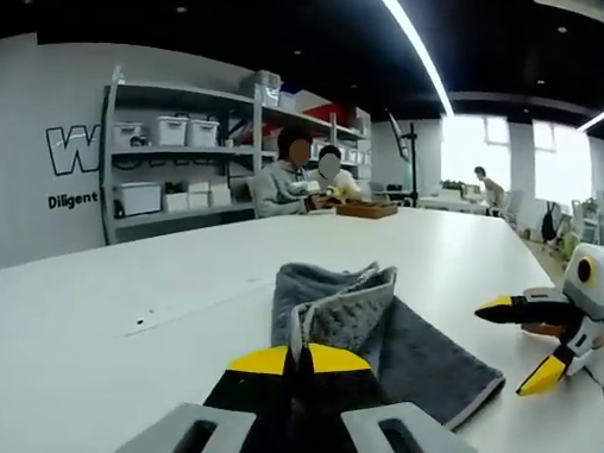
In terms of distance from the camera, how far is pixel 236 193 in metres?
3.100

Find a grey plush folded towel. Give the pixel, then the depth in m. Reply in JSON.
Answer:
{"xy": [383, 344], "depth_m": 0.250}

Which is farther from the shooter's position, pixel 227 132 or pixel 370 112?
pixel 370 112

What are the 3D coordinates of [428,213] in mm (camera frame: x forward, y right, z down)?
(1502, 832, -90)

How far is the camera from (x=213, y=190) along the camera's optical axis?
8.294ft

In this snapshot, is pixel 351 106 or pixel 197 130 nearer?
pixel 197 130

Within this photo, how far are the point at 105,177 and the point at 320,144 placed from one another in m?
2.873

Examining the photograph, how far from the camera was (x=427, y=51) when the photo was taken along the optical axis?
224.2cm

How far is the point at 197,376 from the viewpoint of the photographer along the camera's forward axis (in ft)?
0.677

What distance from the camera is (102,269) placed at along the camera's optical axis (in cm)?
47.6

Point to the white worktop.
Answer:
(87, 356)

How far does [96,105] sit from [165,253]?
229.7cm

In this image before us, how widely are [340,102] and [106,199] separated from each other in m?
4.919

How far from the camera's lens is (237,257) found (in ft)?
2.015

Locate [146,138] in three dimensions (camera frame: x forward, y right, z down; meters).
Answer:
(1.734, -1.299, -0.756)

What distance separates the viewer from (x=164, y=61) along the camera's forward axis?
2.107 m

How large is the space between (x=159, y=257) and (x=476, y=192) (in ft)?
14.040

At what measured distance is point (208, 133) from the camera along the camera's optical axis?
2091mm

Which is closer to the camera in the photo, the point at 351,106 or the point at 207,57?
the point at 207,57
